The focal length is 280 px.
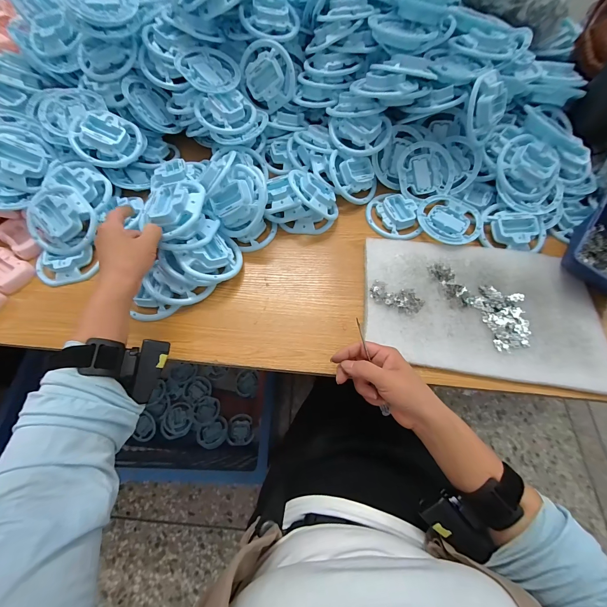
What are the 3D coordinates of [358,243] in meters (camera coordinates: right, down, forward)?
(0.092, -0.100, 0.467)

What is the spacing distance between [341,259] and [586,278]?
360 millimetres

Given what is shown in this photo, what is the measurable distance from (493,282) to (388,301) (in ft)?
0.553

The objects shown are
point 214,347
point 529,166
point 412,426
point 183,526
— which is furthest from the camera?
point 183,526

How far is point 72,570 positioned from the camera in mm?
180

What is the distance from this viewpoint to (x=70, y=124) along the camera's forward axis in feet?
1.507

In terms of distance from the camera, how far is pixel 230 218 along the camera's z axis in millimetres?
422

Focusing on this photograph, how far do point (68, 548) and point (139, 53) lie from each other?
67.1 cm

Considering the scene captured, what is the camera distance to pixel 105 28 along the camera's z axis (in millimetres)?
438

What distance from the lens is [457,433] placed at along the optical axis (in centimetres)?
28.3

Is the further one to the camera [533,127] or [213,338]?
[533,127]

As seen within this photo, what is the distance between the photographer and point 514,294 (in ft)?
1.364

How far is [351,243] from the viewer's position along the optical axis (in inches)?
18.43

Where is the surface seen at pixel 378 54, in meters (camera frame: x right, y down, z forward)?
(0.130, -0.430, 0.482)

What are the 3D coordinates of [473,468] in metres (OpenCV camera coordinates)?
(0.170, 0.165, 0.278)

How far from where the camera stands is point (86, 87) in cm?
48.5

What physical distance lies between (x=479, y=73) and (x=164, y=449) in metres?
1.210

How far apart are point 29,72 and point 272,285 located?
57.5 centimetres

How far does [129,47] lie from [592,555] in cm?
88.1

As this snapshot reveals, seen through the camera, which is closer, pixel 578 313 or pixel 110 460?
pixel 110 460

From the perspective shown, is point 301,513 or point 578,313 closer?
point 301,513

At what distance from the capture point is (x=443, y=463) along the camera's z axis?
29.6 centimetres

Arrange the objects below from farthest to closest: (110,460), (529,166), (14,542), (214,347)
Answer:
(529,166) → (214,347) → (110,460) → (14,542)
